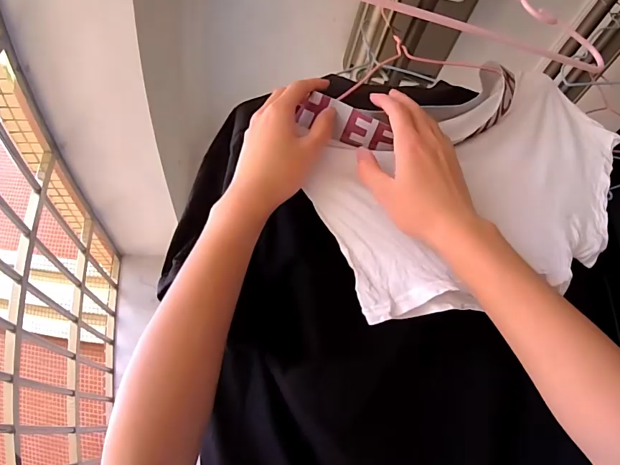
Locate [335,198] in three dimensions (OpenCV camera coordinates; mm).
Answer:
(24, -32, 422)

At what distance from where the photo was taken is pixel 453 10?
1022 millimetres

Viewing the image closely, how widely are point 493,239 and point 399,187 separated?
0.304 ft

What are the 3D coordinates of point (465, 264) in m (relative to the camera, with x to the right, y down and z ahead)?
(0.119, 0.026, 0.330)

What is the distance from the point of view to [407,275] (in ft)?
1.26

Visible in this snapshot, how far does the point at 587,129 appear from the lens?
18.41 inches

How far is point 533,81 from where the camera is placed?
0.52 meters

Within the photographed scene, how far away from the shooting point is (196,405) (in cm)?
30.2

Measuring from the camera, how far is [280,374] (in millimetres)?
405

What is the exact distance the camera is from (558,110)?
487 millimetres

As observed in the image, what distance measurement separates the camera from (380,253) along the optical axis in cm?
39.6

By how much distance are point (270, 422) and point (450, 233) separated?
250 mm

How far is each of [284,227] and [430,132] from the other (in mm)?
173

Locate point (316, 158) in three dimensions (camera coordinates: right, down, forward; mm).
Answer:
(6, -70, 419)

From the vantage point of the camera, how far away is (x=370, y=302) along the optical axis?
374 millimetres
